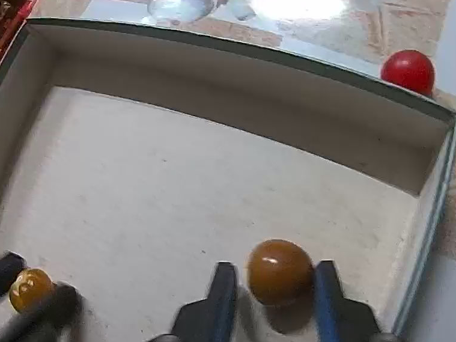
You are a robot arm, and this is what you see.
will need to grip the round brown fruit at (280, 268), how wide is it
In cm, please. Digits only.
2.0
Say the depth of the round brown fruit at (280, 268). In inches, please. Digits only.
4.3
